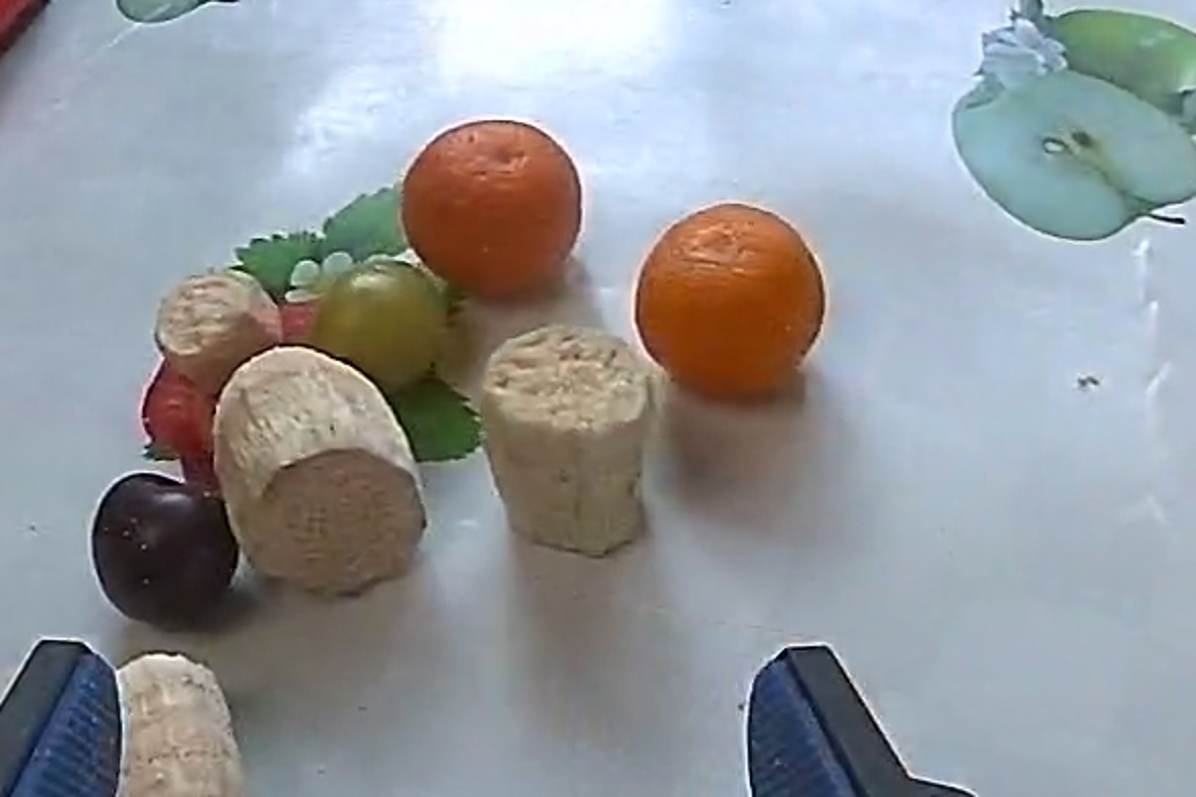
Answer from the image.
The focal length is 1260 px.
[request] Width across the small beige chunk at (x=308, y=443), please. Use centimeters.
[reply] 3.1 cm
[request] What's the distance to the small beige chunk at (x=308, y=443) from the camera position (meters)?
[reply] 0.203 m
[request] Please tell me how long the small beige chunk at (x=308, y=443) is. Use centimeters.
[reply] 4.4 cm
